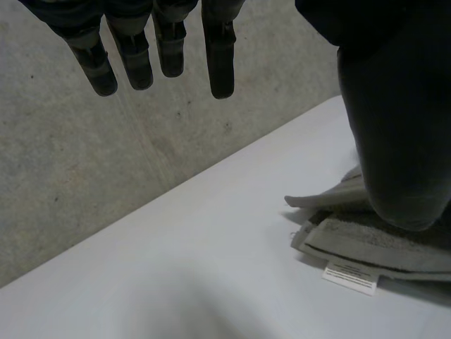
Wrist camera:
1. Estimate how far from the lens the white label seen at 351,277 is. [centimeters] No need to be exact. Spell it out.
Twenty-five centimetres.
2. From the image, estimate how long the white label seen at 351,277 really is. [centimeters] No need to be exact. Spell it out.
Four centimetres.
